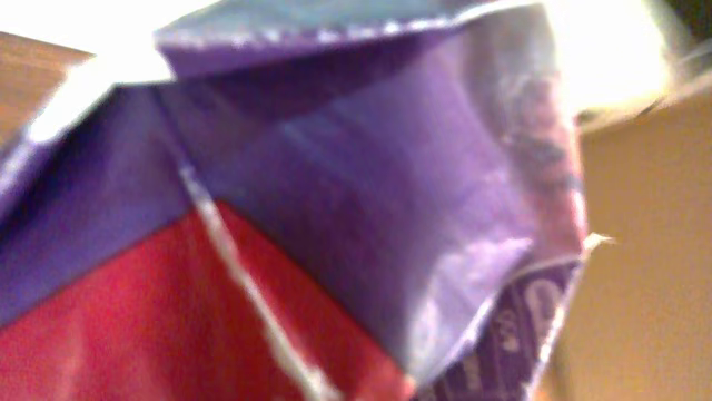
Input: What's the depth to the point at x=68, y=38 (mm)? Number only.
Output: 399
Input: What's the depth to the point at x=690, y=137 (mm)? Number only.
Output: 723
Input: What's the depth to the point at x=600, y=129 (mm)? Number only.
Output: 834
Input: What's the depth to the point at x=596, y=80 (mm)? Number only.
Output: 634
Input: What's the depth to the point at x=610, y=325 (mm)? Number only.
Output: 847
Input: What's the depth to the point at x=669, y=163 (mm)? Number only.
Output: 748
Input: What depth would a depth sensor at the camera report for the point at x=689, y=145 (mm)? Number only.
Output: 725
